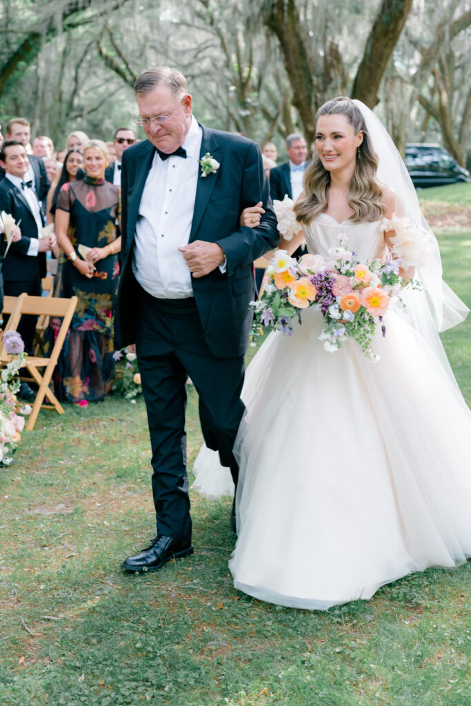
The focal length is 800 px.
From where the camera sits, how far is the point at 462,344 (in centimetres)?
914

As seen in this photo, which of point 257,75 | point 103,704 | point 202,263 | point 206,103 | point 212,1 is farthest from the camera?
point 206,103

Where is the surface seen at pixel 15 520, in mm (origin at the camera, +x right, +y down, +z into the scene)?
(-1346, 1023, 4918)

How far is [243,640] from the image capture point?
344 cm

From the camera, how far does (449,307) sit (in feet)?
15.1

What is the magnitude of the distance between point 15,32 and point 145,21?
10.8 feet

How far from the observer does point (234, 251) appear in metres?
3.77

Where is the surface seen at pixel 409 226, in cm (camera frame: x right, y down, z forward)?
(88, -64, 405)

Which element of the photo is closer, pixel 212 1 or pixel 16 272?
pixel 16 272

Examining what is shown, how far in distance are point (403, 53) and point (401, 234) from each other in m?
23.2

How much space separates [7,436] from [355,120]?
299 centimetres

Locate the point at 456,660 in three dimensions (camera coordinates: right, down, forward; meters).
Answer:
(0.88, 1.23, 3.21)

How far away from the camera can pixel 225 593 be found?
12.7 feet

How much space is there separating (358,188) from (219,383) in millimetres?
1237

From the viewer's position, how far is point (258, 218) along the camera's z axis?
393 centimetres

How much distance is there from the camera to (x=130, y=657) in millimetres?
3328

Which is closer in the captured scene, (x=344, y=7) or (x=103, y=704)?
(x=103, y=704)

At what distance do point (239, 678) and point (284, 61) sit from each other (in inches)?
485

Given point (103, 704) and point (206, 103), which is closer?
point (103, 704)

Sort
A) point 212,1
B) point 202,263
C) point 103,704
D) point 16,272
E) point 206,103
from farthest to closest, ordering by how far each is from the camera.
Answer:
point 206,103 > point 212,1 > point 16,272 > point 202,263 > point 103,704

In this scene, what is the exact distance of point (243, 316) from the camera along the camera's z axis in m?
4.05

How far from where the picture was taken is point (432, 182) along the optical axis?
28125mm

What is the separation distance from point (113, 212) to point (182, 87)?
3965 millimetres
